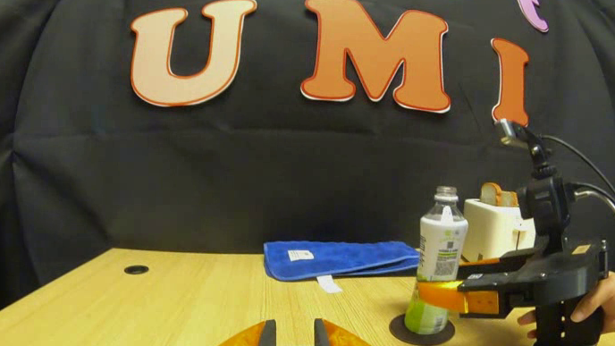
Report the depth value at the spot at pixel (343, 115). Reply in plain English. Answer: 62.8 cm from the camera.
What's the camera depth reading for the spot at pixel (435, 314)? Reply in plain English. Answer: 31.0 cm from the camera.
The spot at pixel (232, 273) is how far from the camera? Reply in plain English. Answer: Around 55.5 cm.
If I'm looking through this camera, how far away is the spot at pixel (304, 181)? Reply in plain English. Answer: It's about 65.0 cm away.
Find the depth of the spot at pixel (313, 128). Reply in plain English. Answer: 63.2 cm.
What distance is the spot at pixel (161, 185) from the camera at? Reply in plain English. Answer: That's 60.9 cm.
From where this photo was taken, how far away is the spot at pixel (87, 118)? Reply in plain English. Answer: The camera is 54.2 cm from the spot at pixel (87, 118).
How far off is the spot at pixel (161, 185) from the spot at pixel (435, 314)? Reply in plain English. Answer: Somewhere around 62.4 cm.
